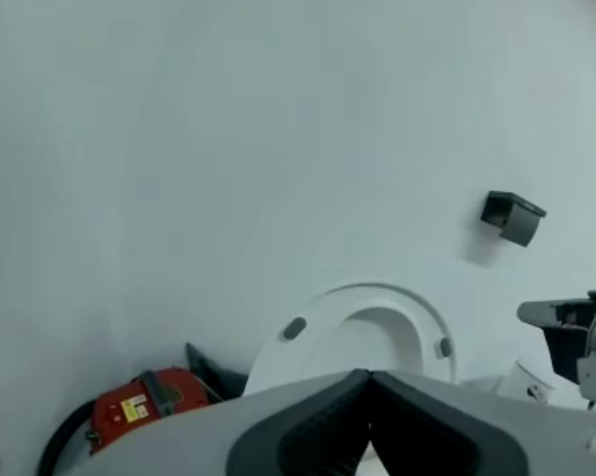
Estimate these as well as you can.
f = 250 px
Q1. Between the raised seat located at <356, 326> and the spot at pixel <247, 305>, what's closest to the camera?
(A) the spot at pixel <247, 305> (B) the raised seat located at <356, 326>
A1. B

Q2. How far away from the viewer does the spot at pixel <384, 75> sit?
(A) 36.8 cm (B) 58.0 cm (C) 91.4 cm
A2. B

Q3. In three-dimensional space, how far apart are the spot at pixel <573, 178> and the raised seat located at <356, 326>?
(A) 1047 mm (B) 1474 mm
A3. A

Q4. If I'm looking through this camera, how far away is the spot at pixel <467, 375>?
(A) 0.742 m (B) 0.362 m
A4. A

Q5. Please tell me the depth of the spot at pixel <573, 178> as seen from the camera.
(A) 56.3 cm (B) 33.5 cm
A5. A

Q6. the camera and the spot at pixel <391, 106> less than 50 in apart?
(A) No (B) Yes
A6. B

